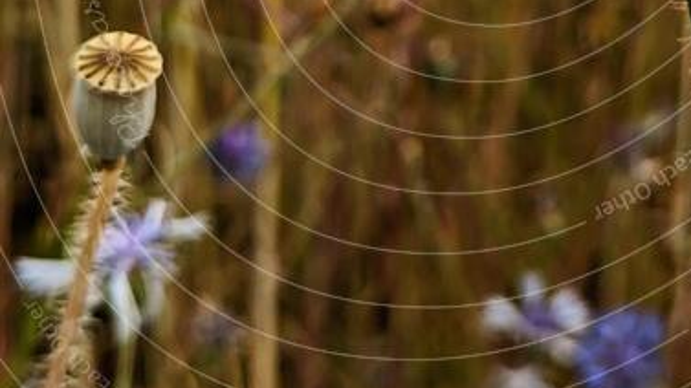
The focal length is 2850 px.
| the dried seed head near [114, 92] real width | 1.1 centimetres |
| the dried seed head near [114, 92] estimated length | 1.7 centimetres |
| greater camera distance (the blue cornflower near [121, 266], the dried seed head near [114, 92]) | the blue cornflower |
